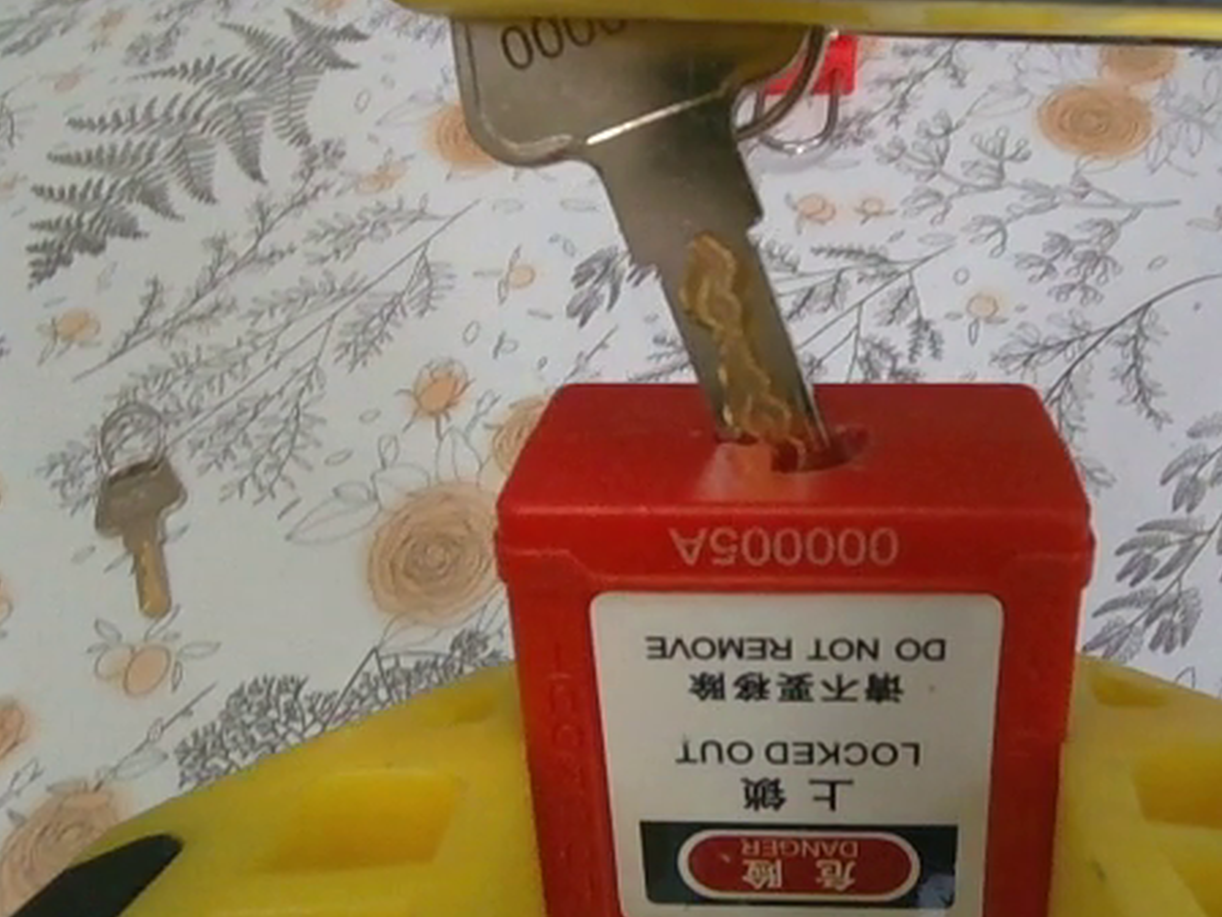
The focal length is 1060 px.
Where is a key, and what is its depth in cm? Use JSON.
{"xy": [145, 488], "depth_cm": 30.2}
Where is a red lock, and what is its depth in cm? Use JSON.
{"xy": [793, 678], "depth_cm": 6.9}
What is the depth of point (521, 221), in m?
0.363
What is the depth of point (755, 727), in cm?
7.1
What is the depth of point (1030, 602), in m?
0.067
